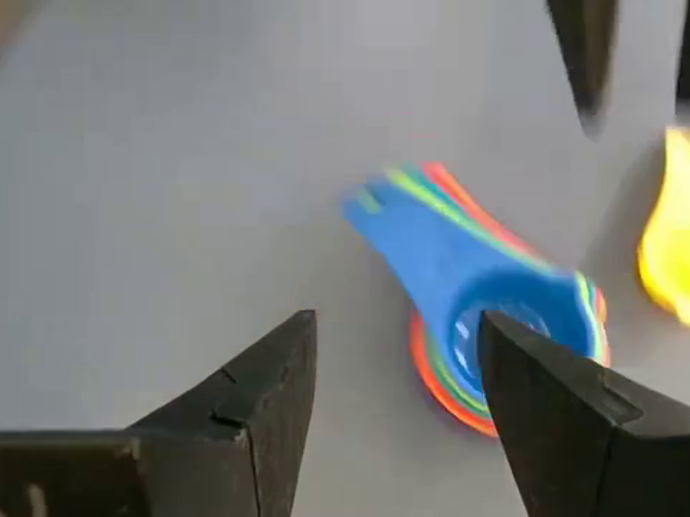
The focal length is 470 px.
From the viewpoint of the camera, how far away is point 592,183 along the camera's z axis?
263 mm

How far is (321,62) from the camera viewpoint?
1.051 feet

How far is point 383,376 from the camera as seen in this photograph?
0.738 feet

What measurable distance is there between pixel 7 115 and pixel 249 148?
171mm

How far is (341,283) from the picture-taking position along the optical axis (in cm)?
25.3

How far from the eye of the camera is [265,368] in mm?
76

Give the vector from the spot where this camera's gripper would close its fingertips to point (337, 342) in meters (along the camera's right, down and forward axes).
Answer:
(-0.019, 0.023, 0.129)

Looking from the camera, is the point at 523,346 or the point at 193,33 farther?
the point at 193,33

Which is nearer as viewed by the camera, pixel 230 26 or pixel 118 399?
pixel 118 399

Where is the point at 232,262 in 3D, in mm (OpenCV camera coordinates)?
(-63, 2, 266)

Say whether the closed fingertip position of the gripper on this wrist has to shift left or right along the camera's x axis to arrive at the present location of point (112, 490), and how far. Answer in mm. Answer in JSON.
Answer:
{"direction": "left", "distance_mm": 33}

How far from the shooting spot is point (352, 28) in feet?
1.086

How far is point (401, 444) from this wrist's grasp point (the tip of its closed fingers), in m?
0.120

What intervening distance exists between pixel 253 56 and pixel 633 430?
1.083 feet

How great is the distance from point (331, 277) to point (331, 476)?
0.098 m

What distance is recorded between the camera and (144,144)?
0.304m

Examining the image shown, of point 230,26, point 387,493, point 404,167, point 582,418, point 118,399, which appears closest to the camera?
point 582,418

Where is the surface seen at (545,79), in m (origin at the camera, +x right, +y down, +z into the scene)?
(0.130, -0.116, 0.298)

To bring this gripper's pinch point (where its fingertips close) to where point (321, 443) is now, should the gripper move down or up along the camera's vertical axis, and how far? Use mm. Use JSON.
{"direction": "down", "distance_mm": 65}

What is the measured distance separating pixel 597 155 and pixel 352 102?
0.153 metres

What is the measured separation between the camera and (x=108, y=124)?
0.313m

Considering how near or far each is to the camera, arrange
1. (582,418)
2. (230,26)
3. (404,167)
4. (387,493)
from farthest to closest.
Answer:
(230,26), (404,167), (387,493), (582,418)

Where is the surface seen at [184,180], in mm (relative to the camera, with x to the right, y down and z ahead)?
(-97, -48, 291)

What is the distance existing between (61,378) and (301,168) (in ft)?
0.559

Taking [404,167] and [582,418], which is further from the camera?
[404,167]

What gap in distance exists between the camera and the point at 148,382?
0.237m

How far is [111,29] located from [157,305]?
223 mm
